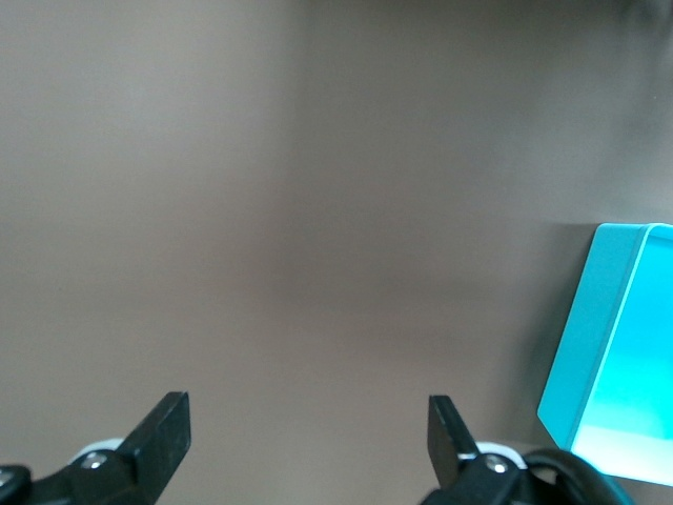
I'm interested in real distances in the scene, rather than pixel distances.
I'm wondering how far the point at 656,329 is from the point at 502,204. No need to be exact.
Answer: Approx. 30 centimeters.
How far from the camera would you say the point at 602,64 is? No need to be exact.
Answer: Approx. 52 centimeters.
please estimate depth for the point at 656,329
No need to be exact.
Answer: Approx. 59 centimeters.
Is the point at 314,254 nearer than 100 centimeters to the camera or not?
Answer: Yes.
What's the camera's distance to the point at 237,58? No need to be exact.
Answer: Approx. 51 centimeters.
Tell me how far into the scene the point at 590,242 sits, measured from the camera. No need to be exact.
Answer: Approx. 56 centimeters.
